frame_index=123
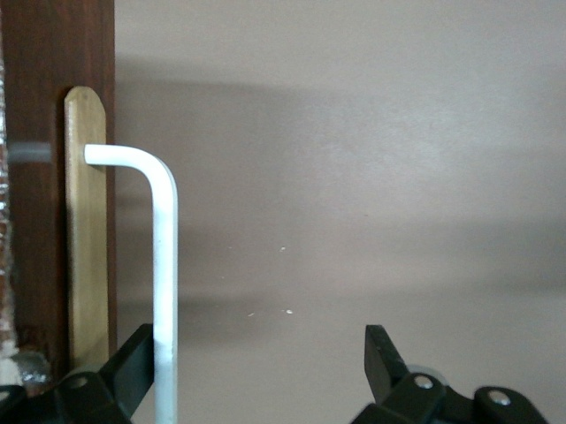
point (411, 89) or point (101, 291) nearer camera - point (101, 291)
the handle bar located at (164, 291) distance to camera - 13 cm
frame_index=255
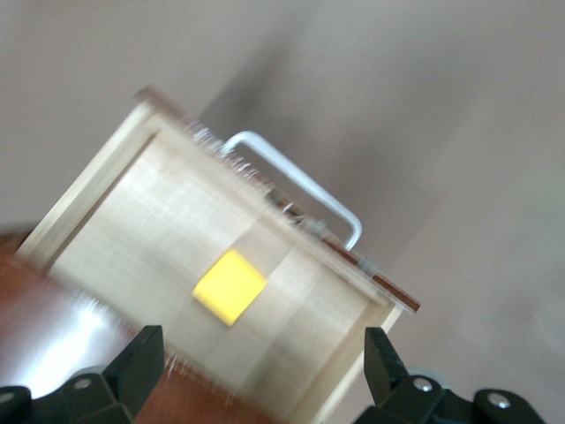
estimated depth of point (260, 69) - 48 cm
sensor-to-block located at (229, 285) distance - 32 cm
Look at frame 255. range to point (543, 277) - 54 cm
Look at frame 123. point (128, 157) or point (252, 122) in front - point (128, 157)
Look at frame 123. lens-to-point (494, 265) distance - 31 cm
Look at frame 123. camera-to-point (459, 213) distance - 30 cm
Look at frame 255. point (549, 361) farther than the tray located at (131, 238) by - 23 cm
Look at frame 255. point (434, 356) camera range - 53 cm
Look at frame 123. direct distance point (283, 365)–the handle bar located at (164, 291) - 20 cm
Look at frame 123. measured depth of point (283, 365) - 30 cm
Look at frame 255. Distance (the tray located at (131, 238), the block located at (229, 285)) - 10 cm
